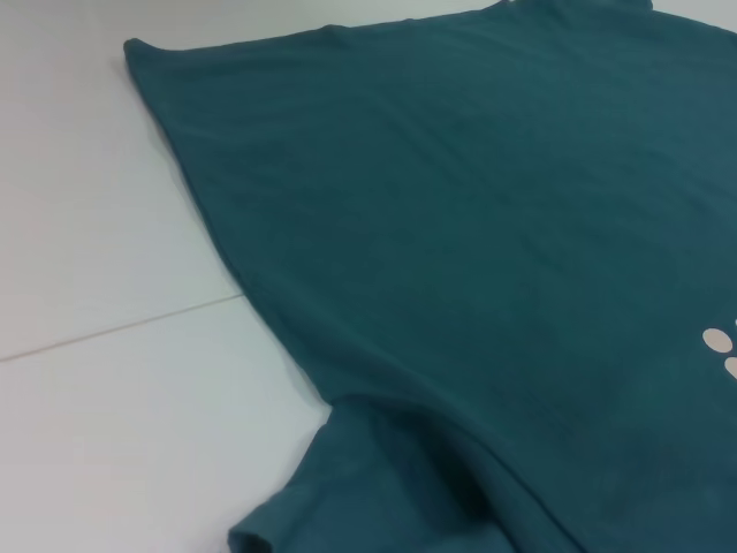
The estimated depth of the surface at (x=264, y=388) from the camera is 11.6 in.
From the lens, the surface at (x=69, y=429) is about 10.9 in away.
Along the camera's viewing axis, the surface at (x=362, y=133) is 19.2 in out.
